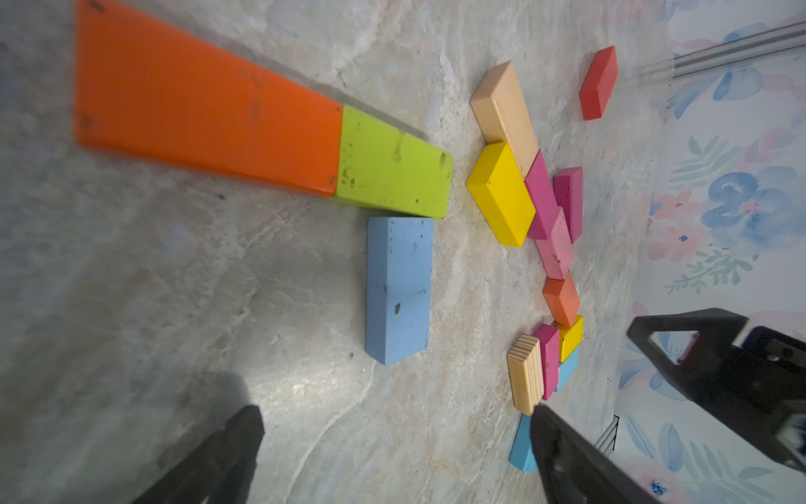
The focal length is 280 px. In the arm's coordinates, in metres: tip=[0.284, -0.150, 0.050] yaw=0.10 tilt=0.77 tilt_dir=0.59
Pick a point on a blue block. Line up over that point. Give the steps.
Blue block: pixel (399, 287)
Going straight down, the gripper lands at: (342, 371)
Error right in the picture ~ 0.020 m
Error up in the picture ~ 0.034 m
Picture right, in the arm's axes = (cos(yaw), sin(yaw)) = (cos(0.10), sin(0.10)) = (0.995, 0.100)
Picture up, in the arm's axes = (-sin(yaw), cos(yaw)) = (-0.100, 0.995)
Move = error right * picture right + error up * picture up = 0.020 * (0.995, 0.100) + 0.034 * (-0.100, 0.995) = (0.017, 0.036) m
Target = tip + move = (0.284, -0.150) + (0.017, 0.036) = (0.301, -0.114) m
Distance to move = sqrt(0.017**2 + 0.036**2) = 0.040 m
Lined up already (within 0.02 m)? 0.040 >= 0.02, so no
